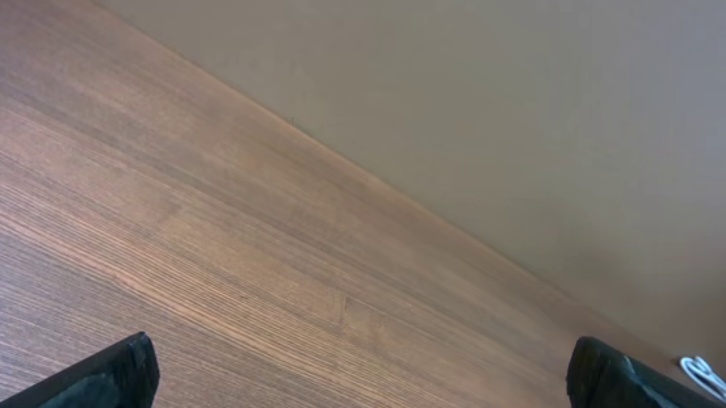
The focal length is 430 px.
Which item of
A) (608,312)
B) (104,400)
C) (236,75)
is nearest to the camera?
(104,400)

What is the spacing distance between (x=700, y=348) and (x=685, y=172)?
0.39 metres

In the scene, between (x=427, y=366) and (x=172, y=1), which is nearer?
(x=427, y=366)

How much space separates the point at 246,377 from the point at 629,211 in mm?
624

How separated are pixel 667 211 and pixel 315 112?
21.92 inches

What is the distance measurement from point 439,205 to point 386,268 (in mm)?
229

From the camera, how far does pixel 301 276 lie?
1.241 feet

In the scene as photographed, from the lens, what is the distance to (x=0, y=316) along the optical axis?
22.0cm

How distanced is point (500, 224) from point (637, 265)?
24.7cm

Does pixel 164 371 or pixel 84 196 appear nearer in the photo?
pixel 164 371

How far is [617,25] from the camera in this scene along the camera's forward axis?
521 millimetres

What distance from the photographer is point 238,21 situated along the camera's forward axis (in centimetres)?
55.4

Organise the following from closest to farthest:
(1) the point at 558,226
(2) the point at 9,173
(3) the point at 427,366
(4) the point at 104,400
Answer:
(4) the point at 104,400
(2) the point at 9,173
(3) the point at 427,366
(1) the point at 558,226

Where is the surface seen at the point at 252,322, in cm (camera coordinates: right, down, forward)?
(-8.0, 8.6, 31.0)

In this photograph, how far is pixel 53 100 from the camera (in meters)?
0.37

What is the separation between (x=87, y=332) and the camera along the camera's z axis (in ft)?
0.78

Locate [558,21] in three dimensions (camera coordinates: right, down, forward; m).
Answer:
(0.244, -0.227, 0.524)

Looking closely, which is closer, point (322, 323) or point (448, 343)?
point (322, 323)

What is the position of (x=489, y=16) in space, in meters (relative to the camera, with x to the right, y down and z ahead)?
(0.157, -0.234, 0.527)

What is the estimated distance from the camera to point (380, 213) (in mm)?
560

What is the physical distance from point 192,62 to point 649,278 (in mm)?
795

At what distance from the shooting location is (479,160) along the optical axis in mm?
624

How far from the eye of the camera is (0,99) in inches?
13.18
